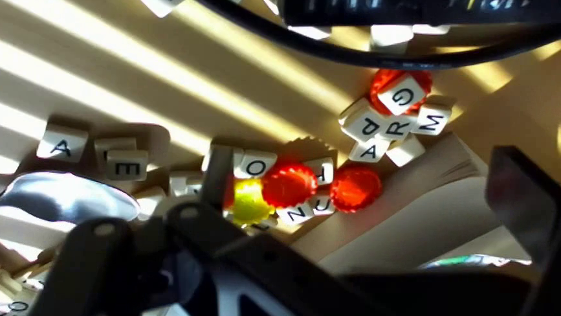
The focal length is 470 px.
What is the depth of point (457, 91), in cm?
25.5
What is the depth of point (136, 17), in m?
0.193
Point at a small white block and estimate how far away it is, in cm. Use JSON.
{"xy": [63, 142], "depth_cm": 21.8}
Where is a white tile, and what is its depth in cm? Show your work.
Location: (402, 92)
Opposite edges: (385, 106), (416, 82)
Apparent size = √((416 - 385)² + (106 - 82)²) = 39 px
Actual size ≈ 1.9 cm
Depth = focal length · actual size / apparent size = 470 · 1.9 / 39 = 22.9 cm
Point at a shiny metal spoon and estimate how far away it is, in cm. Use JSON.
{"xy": [54, 195], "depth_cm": 23.1}
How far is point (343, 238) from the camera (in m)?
0.288
